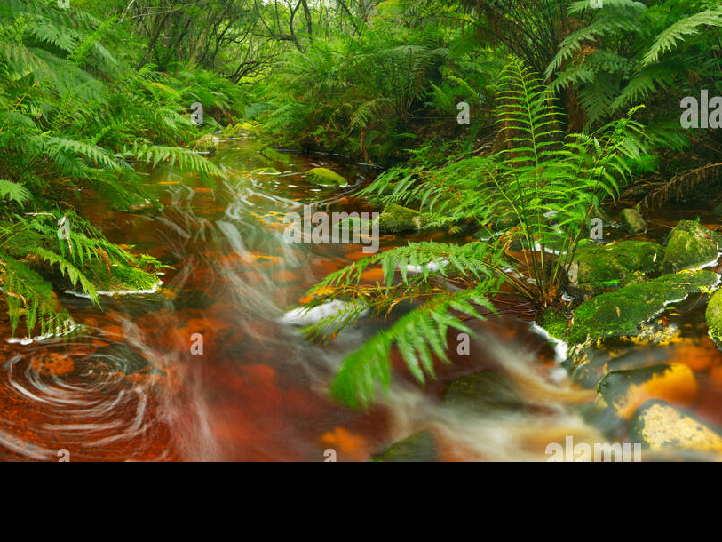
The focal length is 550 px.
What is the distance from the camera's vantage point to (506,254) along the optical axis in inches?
114

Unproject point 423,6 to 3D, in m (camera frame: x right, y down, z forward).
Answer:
(0.67, -2.89, 6.06)

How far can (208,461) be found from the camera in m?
1.82

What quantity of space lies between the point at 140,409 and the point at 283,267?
177 centimetres

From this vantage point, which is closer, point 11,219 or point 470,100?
point 11,219

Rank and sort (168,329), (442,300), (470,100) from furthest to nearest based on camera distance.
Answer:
(470,100)
(168,329)
(442,300)

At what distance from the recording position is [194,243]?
13.5ft

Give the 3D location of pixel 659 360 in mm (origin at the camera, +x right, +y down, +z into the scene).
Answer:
(1216, 366, 2322)

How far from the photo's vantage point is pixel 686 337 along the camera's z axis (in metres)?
2.45

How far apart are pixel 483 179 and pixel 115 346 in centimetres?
202

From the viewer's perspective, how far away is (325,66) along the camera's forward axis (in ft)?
25.9

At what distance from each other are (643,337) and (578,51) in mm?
2917

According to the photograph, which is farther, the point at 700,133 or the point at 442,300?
the point at 700,133

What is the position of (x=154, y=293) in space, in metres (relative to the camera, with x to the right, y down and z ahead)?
(-1.18, 0.13, 3.05)

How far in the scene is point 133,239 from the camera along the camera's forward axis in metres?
3.94

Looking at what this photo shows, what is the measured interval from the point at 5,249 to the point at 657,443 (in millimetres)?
2820

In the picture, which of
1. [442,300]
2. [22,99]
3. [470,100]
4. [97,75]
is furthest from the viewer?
[470,100]

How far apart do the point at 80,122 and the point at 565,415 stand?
328 centimetres

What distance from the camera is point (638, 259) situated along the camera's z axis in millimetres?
3236

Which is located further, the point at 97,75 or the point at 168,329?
the point at 97,75

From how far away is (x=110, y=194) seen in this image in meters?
3.30

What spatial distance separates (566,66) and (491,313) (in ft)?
9.36

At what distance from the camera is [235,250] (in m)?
4.05
